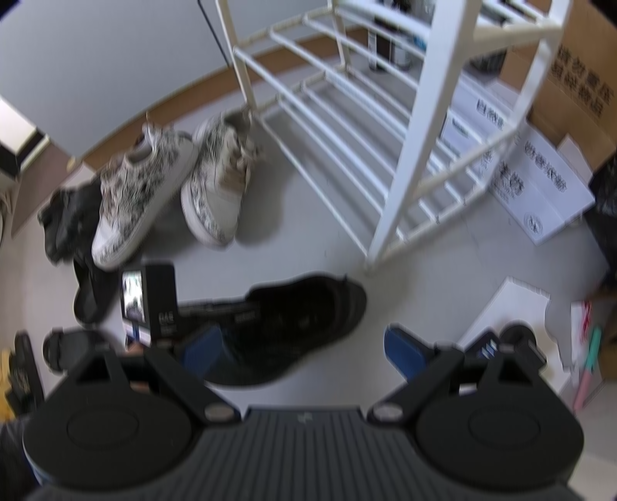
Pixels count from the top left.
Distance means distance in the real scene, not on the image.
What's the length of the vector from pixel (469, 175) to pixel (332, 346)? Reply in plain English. Measured point to point, pixel (469, 175) and pixel (332, 346) are 0.414 m apart.
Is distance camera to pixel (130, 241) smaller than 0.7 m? Yep
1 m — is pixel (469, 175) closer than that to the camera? Yep
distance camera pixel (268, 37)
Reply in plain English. The distance between the lens and pixel (268, 37) is 0.405 m.
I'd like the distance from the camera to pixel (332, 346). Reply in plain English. The camera sees pixel (332, 346) at a depth of 0.447 m.
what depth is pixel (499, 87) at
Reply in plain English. The estimated depth of pixel (499, 87) from the camera is 0.396 m.
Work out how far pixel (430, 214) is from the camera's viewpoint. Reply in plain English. The camera sees pixel (430, 214) at a depth of 0.438 m.
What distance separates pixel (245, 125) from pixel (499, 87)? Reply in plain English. The Euclidean distance from pixel (245, 125) to pixel (499, 87) measures 0.533 m.
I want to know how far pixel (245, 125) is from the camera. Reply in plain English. Pixel (245, 125) lies at roughly 0.511 m from the camera.
